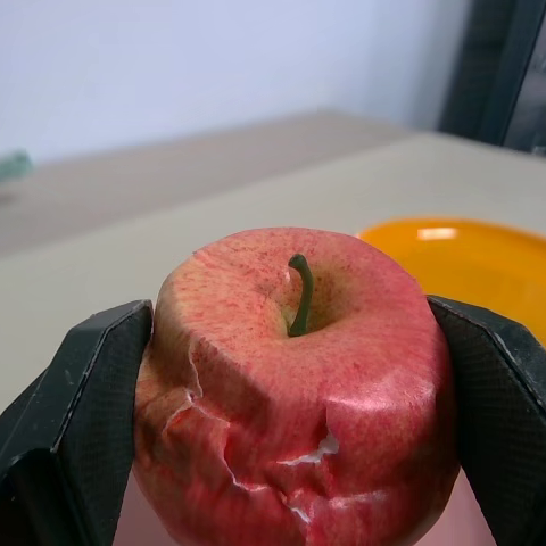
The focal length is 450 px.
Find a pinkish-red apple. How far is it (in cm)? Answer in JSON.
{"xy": [281, 437], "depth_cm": 6.8}
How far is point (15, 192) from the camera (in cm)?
42.0
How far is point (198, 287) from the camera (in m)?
0.10
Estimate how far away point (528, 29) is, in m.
0.90
